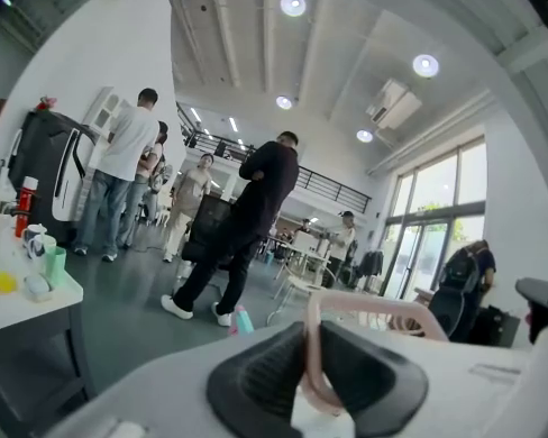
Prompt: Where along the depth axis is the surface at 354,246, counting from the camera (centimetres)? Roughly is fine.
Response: Roughly 253 centimetres.

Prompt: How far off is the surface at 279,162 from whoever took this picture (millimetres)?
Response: Roughly 1244 millimetres.

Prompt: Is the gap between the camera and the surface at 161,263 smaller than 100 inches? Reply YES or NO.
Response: YES.

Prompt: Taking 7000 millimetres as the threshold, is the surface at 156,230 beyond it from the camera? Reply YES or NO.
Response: NO.

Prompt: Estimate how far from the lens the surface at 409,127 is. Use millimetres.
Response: Roughly 4029 millimetres.

